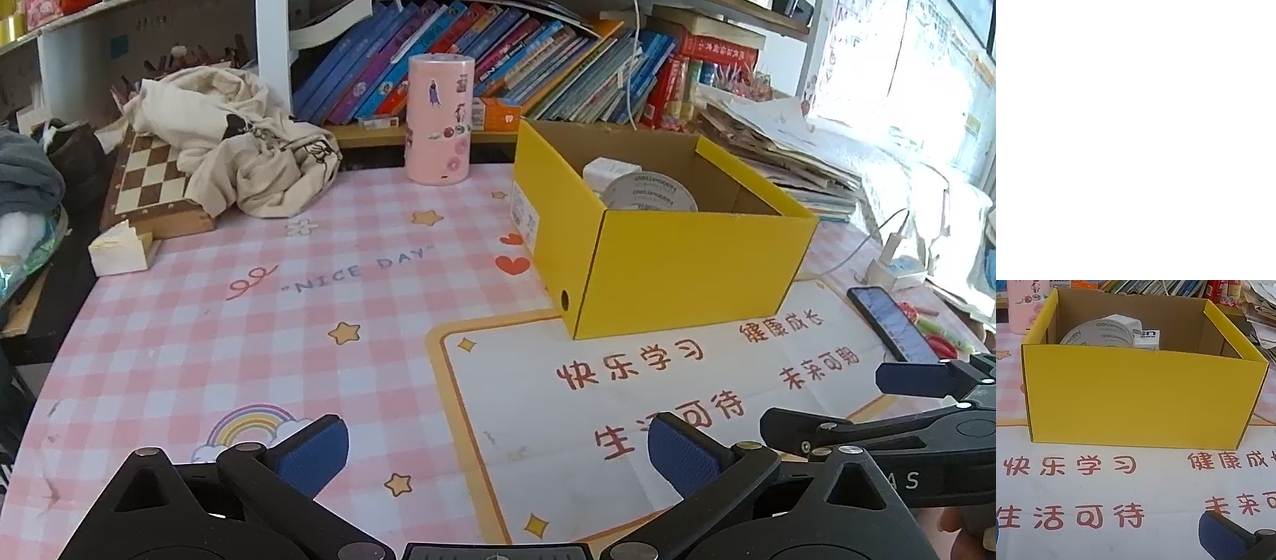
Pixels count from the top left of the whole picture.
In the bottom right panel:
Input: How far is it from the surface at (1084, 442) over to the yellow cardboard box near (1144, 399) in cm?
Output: 8.5
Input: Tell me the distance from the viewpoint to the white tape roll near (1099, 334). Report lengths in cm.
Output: 34.3
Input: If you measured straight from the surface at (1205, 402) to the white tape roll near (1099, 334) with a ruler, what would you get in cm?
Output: 13.9
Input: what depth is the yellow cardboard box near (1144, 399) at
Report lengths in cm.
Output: 30.8
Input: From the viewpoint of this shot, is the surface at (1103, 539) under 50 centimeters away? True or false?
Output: true
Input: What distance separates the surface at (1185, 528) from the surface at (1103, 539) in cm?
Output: 7.6
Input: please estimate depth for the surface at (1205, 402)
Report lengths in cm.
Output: 31.8
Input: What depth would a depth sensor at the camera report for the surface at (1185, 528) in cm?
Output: 27.2
